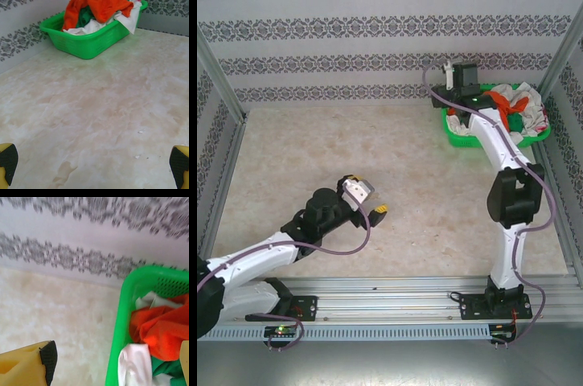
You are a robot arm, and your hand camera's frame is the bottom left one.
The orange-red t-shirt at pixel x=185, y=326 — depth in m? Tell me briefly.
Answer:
Around 0.198 m.
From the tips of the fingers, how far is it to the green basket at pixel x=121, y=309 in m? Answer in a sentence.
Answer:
Distance is 0.167 m.
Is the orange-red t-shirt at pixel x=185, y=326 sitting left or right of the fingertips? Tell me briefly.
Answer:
Hmm, right.
